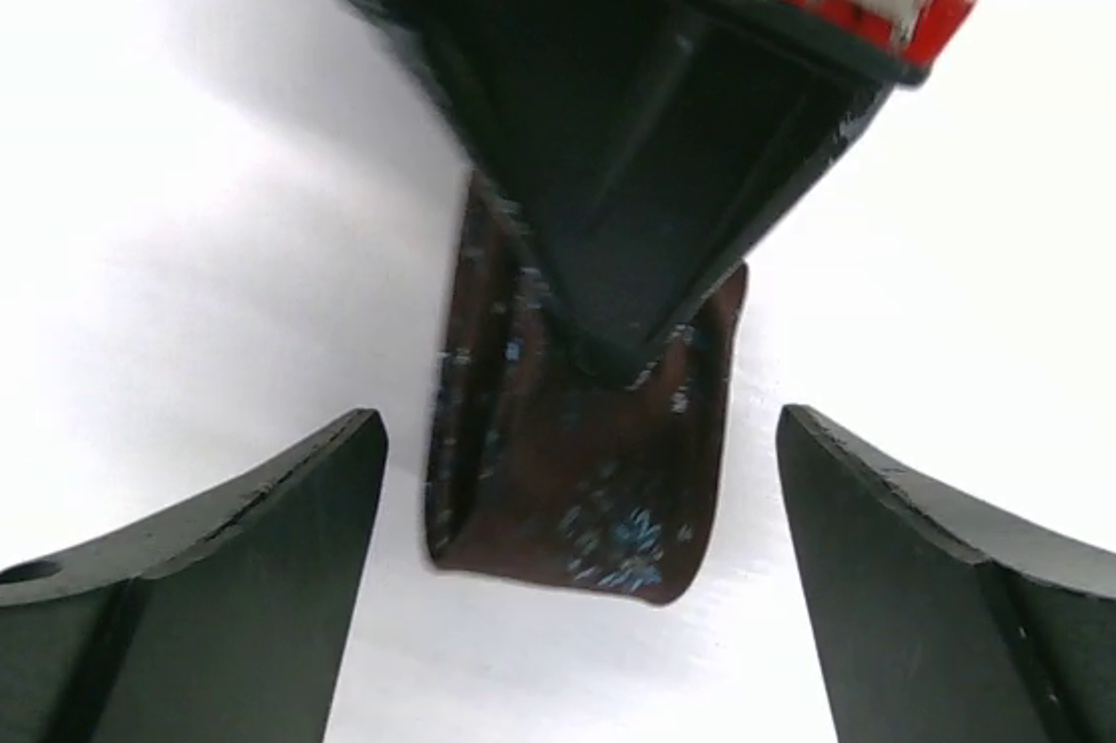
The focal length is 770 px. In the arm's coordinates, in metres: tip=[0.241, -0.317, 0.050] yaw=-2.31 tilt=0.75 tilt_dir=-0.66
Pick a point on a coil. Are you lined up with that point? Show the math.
Coil: at (572, 479)
Where the gripper would land if lowered straight down: (574, 424)
Offset right in the picture ≈ -0.001 m
Offset up in the picture ≈ -0.011 m
Picture right, in the arm's axes = (cos(yaw), sin(yaw)) = (cos(-2.31), sin(-2.31)) = (-0.674, -0.739)
Picture up, in the arm's axes = (-sin(yaw), cos(yaw)) = (0.739, -0.674)
Move = offset right × picture right + offset up × picture up = -0.001 × (-0.674, -0.739) + (-0.011) × (0.739, -0.674) = (-0.007, 0.008) m
Goal = tip + move = (0.241, -0.317) + (-0.007, 0.008) = (0.234, -0.309) m
Distance to move = √((-0.007)² + 0.008²) = 0.011 m
Lined up (within 0.02 m)? 0.011 < 0.02, so yes
